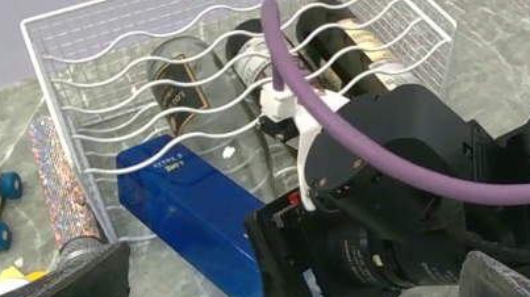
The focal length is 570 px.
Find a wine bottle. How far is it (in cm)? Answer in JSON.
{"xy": [370, 59], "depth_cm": 61.0}
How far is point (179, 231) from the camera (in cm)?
47.6
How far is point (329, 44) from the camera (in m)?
0.632
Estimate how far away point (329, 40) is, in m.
0.634
